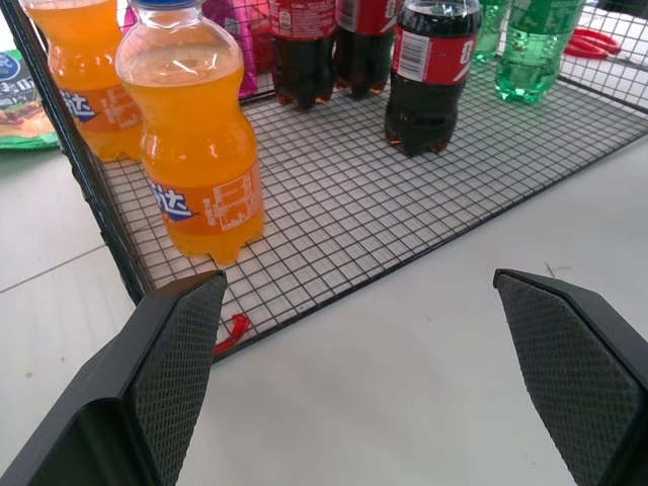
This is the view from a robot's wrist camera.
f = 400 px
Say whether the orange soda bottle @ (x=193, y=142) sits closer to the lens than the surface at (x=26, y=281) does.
Yes
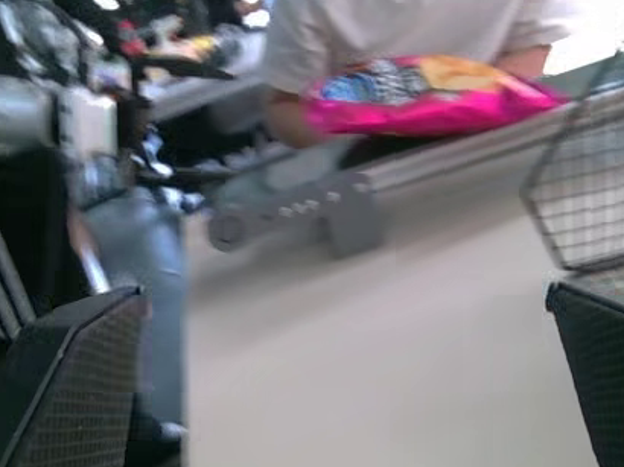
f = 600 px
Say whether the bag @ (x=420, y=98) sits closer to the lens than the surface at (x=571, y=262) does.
No
